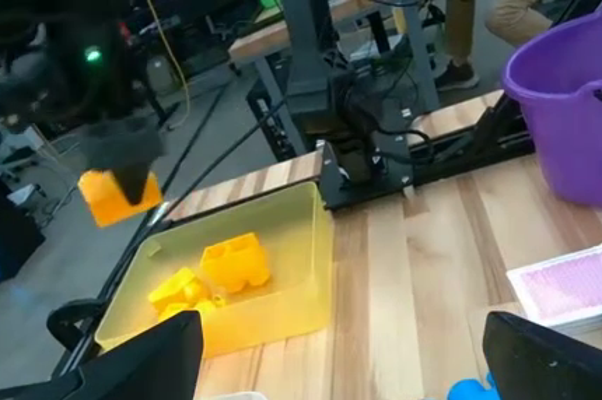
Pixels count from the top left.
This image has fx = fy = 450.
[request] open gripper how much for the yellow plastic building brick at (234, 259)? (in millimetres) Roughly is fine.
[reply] About 71 mm.
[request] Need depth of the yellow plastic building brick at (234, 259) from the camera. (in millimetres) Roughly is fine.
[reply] About 515 mm.
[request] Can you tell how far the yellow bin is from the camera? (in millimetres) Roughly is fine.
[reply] About 433 mm.
